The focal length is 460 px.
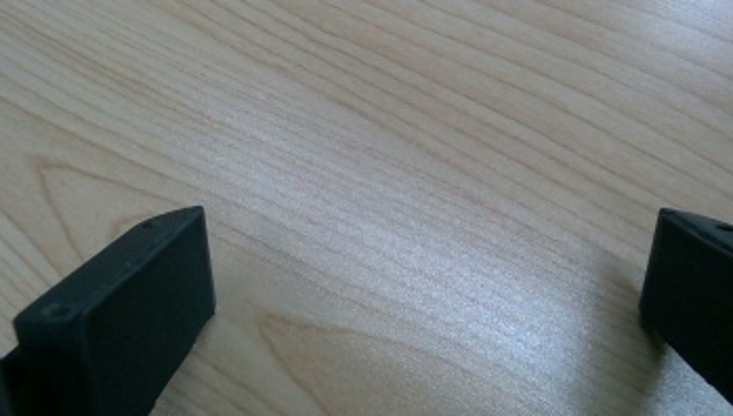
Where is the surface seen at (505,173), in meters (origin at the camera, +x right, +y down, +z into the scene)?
(0.034, -0.009, 0.112)

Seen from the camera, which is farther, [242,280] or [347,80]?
[347,80]

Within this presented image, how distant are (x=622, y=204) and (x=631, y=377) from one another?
1.55 inches

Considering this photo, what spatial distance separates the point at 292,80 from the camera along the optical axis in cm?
12.6

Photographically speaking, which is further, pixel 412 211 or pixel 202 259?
pixel 412 211

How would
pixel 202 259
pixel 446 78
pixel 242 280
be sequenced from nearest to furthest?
pixel 202 259, pixel 242 280, pixel 446 78

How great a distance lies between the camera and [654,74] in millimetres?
123

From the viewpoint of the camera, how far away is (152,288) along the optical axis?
6.8 centimetres

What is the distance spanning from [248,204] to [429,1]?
83mm

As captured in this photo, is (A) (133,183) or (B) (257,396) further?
(A) (133,183)

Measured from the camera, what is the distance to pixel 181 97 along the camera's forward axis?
125 mm

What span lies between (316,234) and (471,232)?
3.6 centimetres

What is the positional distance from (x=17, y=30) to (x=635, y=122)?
0.583 feet

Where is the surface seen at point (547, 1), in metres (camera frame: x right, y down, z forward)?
(0.055, -0.064, 0.136)

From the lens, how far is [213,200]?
0.368 feet

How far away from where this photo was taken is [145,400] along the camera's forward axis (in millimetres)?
67

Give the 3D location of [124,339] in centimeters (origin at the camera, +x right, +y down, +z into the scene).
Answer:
(-3.2, 1.7, 6.2)

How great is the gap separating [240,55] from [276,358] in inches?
3.30

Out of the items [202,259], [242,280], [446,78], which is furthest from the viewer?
[446,78]

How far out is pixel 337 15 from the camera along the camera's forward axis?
13.6cm

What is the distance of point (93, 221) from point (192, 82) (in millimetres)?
44

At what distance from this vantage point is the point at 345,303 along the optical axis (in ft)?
0.330

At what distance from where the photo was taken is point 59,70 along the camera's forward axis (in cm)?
13.1
